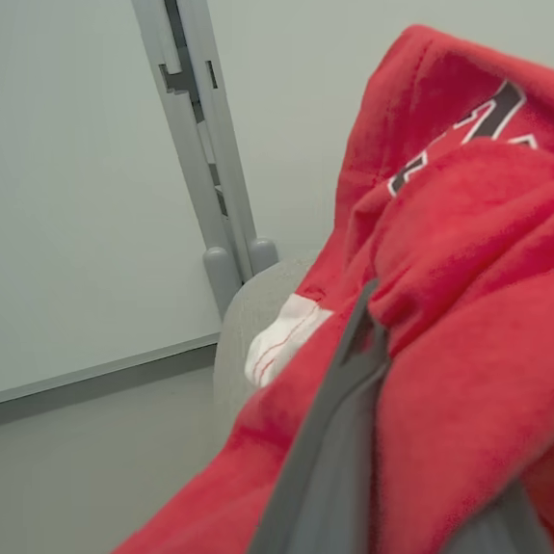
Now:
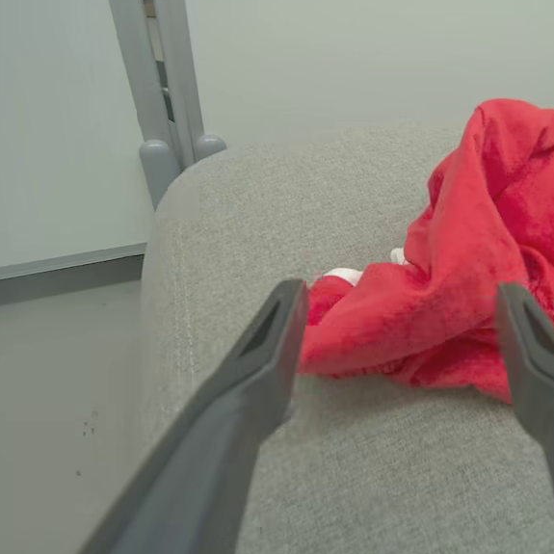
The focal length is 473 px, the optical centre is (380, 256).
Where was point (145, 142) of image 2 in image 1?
[207, 249]
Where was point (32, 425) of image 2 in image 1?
[122, 510]
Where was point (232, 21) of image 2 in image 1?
[274, 142]
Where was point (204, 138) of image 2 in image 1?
[257, 241]
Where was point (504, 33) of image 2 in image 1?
hidden
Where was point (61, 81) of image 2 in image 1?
[137, 208]
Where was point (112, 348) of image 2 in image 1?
[186, 433]
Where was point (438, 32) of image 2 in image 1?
hidden
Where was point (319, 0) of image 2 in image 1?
[346, 114]
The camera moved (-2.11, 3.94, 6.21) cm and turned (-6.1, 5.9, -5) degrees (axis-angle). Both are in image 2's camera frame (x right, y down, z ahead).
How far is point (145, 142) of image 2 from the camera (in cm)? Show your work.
Match in image 1: (207, 249)
Lens distortion: small
With the camera's turn undone = (207, 249) rotated by (6.1, -5.9, 5) degrees = (151, 179)
Shift in y = 179 - 142 = 37 px
Pixels from centre = 179 - 256 = -77 px
Depth = (focal length * move down - pixels from centre * move ahead) / shift = (473 * 3.94 - (-77) * 6.21) / 37 = (1863.62 - (-478.17)) / 37 = 2341.79 / 37 = 63.3 cm
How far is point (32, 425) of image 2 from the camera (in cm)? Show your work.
Match in image 1: (122, 510)
Lens distortion: too large to triangulate
Depth by eye ≈ 54.3 cm
